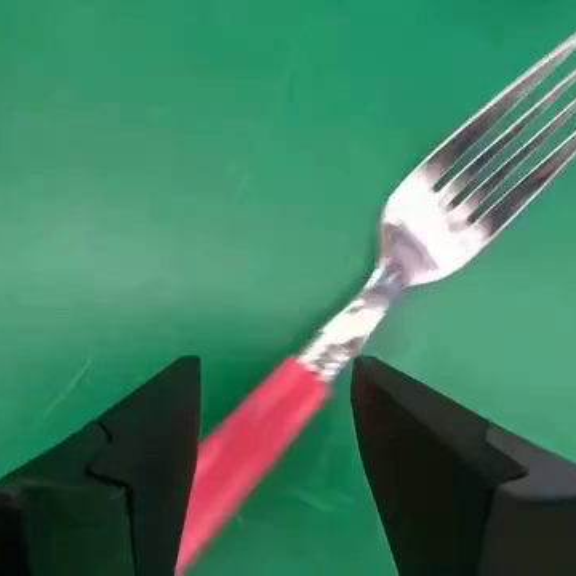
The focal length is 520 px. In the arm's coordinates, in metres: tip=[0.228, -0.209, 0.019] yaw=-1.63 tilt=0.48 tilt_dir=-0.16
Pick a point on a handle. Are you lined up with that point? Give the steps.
Handle: at (261, 424)
Where the gripper would land: (270, 377)
Offset right in the image ≈ -0.003 m
Offset up in the image ≈ -0.010 m
Image right, in the arm's axes = (cos(yaw), sin(yaw)) = (cos(-1.63), sin(-1.63)) = (-0.059, -0.998)
Image up, in the arm's axes = (-sin(yaw), cos(yaw)) = (0.998, -0.059)
Move = offset right · image right + offset up · image up = -0.003 · (-0.059, -0.998) + (-0.010) · (0.998, -0.059) = (-0.010, 0.004) m
Goal = tip + move = (0.228, -0.209) + (-0.010, 0.004) = (0.218, -0.205) m
Length of the move = √((-0.010)² + 0.004²) = 0.011 m
Lined up (within 0.02 m)? 0.011 < 0.02, so yes
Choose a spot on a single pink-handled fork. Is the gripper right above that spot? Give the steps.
Single pink-handled fork: at (439, 224)
Where the gripper would land: (270, 377)
Offset right in the image ≈ 0.045 m
Offset up in the image ≈ 0.040 m
Image right, in the arm's axes = (cos(yaw), sin(yaw)) = (cos(-1.63), sin(-1.63)) = (-0.059, -0.998)
Image up, in the arm's axes = (-sin(yaw), cos(yaw)) = (0.998, -0.059)
Move = offset right · image right + offset up · image up = 0.045 · (-0.059, -0.998) + 0.040 · (0.998, -0.059) = (0.037, -0.047) m
Goal = tip + move = (0.228, -0.209) + (0.037, -0.047) = (0.265, -0.256) m
Length of the move = √(0.037² + (-0.047)²) = 0.060 m
Lined up (within 0.02 m)? 0.060 ≥ 0.02, so no
